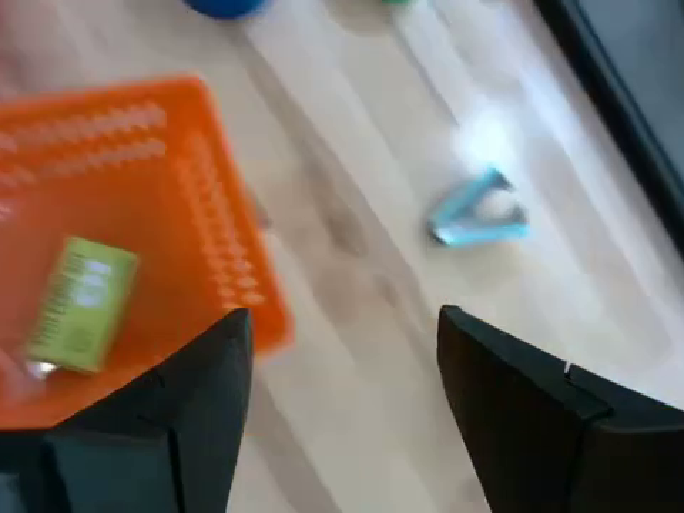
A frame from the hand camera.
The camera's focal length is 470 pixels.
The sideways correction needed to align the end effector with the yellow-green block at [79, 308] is 10 cm to the left.
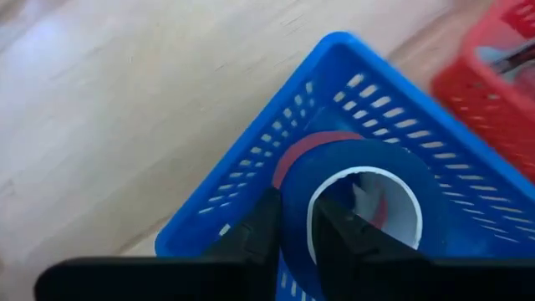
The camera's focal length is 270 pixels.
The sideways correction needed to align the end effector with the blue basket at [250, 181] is 2 cm to the left.
